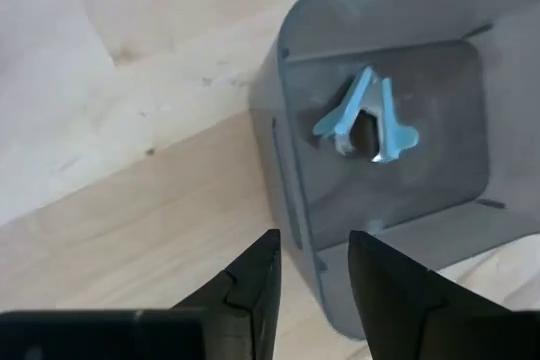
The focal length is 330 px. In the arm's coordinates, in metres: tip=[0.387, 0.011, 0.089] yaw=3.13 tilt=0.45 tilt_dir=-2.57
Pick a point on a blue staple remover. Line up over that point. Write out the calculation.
Blue staple remover: at (388, 118)
Where the gripper would land: (243, 199)
Offset right in the image: about 0.082 m
Offset up in the image: about 0.049 m
Image right, in the arm's axes = (cos(yaw), sin(yaw)) = (cos(3.13), sin(3.13)) = (-1.000, 0.012)
Image up, in the arm's axes = (-sin(yaw), cos(yaw)) = (-0.012, -1.000)
Move = offset right * image right + offset up * image up = 0.082 * (-1.000, 0.012) + 0.049 * (-0.012, -1.000) = (-0.083, -0.048) m
Goal = tip + move = (0.387, 0.011) + (-0.083, -0.048) = (0.304, -0.037) m
Length of the move = sqrt((-0.083)^2 + (-0.048)^2) = 0.096 m
Lined up already (within 0.02 m)? 0.096 >= 0.02, so no
